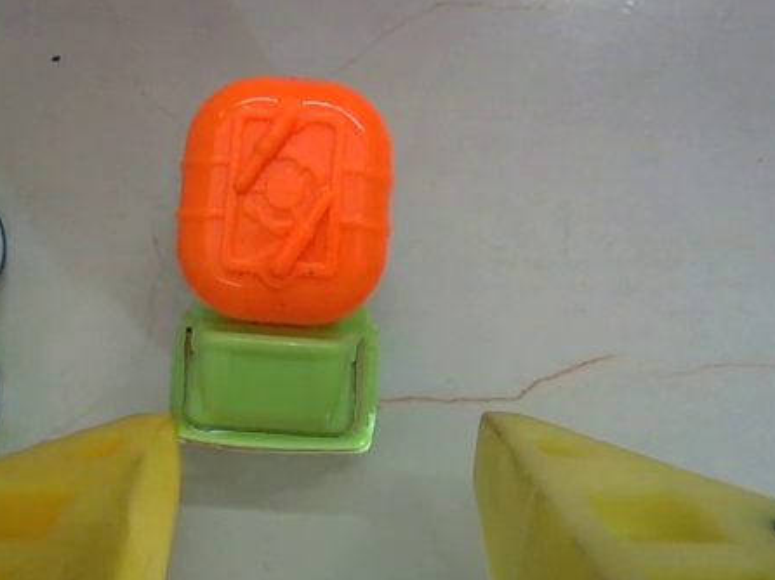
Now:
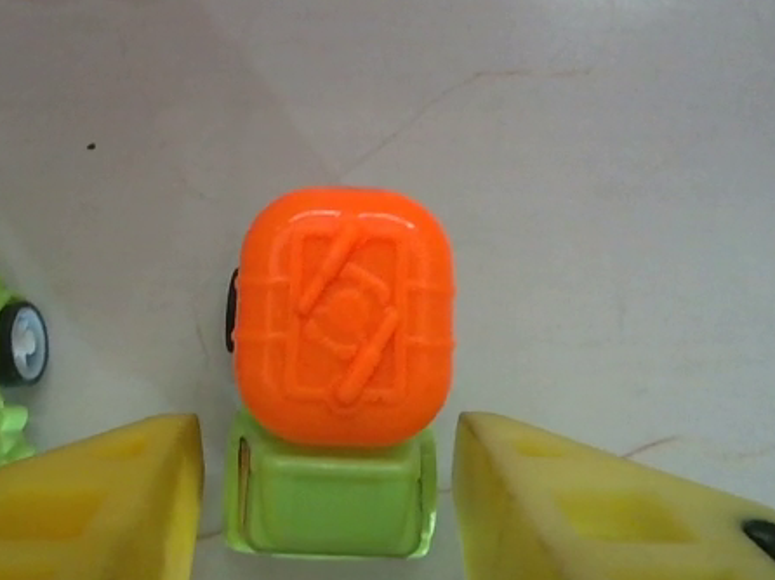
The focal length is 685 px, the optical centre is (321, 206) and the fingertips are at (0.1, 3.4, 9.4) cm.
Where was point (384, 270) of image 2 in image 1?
[322, 151]
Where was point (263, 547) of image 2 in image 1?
[202, 424]
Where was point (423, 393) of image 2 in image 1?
[356, 272]
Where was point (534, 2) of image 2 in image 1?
out of view
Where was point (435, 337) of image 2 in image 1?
[370, 219]
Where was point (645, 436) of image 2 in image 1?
[584, 353]
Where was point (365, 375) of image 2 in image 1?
[298, 249]
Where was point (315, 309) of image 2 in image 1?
[253, 186]
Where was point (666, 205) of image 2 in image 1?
[613, 136]
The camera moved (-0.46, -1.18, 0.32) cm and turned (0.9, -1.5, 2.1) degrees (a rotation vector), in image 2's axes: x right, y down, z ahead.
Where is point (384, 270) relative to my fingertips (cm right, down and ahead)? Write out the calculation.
Same point in image 1: (322, 151)
Lens distortion: small
Corrected for the turn = (322, 151) rotated by (-0.9, 1.5, -2.1) degrees = (338, 161)
Parallax in y = 161 - 270 = -109 px
Pixels from centre = 161 - 206 = -45 px
Depth = (focal length · move down - pixels from centre · move ahead) / parallax = (685 · (-1.18) - (-45) · 0.32) / (-109) = (-808.3 - (-14.4)) / (-109) = -793.9 / (-109) = 7.3 cm
Right of the camera = (x - centre x) · depth / focal length = (384 - 321) · 7.3 / 685 = 0.7 cm
Down from the camera = (y - centre y) · depth / focal length = (270 - 206) · 7.3 / 685 = 0.7 cm
Offset = (right, down, depth) - fingertips = (0.7, 0.7, 7.3) - (0.1, 3.4, 9.4) = (0.6, -2.7, -2.1) cm
Between the fingers? no
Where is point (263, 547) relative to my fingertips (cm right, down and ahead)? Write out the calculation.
Same point in image 1: (202, 424)
Lens distortion: small
Corrected for the turn = (202, 424) rotated by (-0.9, 1.5, -2.1) degrees = (228, 439)
Parallax in y = 439 - 547 = -108 px
Pixels from centre = 439 - 206 = 233 px
Depth = (focal length · move down - pixels from centre · move ahead) / parallax = (685 · (-1.18) - 233 · 0.32) / (-108) = (-808.3 - 74.56) / (-108) = -882.86 / (-108) = 8.2 cm
Right of the camera = (x - centre x) · depth / focal length = (263 - 321) · 8.2 / 685 = -0.7 cm
Down from the camera = (y - centre y) · depth / focal length = (547 - 206) · 8.2 / 685 = 4.1 cm
Offset = (right, down, depth) - fingertips = (-0.7, 4.1, 8.2) - (0.1, 3.4, 9.4) = (-0.8, 0.7, -1.2) cm
Between the fingers? yes
